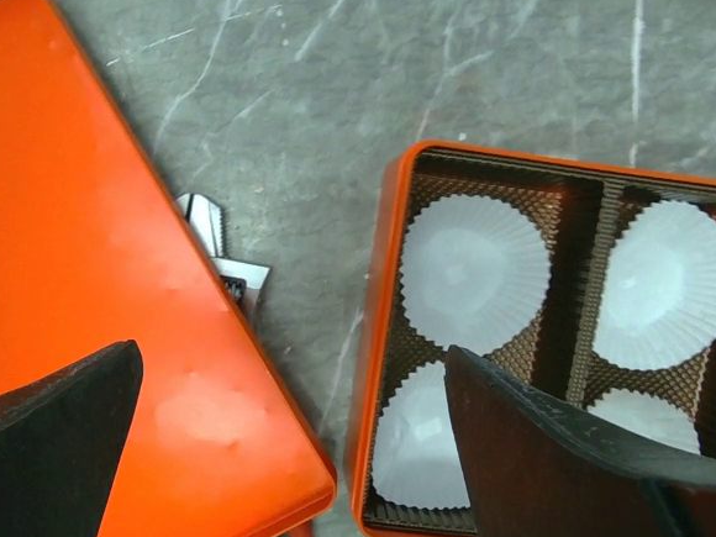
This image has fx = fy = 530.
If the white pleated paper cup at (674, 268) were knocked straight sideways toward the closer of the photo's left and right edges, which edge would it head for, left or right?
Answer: right
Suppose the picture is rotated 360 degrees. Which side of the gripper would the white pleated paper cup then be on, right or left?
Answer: right
